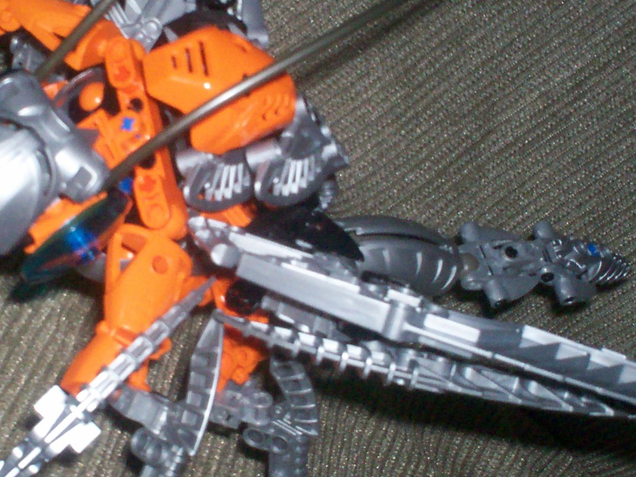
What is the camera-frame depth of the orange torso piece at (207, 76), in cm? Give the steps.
Opposite edges: (178, 38), (261, 137)
Real size across the line of sight ≈ 3.3 cm
Apparent size = √((261 - 178)² + (137 - 38)²) = 129 px
Focal length ≈ 1590 px
Distance = focal length × real size / apparent size = 1590 × 3.3 / 129 = 40.7 cm
